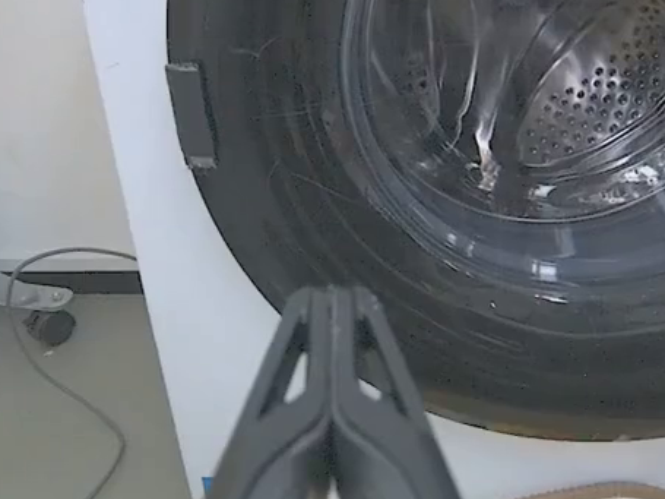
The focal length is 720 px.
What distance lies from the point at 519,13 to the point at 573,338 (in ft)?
0.687

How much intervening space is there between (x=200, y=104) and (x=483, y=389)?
0.848 ft

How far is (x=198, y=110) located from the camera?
410mm

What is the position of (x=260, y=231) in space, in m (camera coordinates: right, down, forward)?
(-0.046, -0.011, 0.449)

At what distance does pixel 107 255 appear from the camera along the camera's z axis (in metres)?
1.149

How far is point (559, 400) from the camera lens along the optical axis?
470 mm

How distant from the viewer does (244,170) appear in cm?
43.2

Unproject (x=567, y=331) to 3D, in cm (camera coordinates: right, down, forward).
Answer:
(15.2, 5.3, 46.0)

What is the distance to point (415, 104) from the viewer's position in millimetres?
470

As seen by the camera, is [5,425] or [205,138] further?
[5,425]

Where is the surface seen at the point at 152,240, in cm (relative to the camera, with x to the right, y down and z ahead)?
(-12.5, -0.6, 49.4)

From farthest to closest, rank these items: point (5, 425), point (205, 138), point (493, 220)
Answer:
point (5, 425)
point (493, 220)
point (205, 138)

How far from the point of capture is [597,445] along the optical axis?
538mm

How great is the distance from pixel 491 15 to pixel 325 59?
110mm

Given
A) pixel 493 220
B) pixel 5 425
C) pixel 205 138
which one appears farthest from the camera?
pixel 5 425

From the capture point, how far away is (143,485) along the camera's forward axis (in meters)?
0.804

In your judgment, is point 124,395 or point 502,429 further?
point 124,395

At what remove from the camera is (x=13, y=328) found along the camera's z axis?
44.45 inches

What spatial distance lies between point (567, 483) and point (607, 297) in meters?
0.181

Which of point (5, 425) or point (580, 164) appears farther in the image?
point (5, 425)

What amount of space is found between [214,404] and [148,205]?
0.573 ft

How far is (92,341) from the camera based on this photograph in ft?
3.544

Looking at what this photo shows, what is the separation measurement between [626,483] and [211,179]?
0.394m
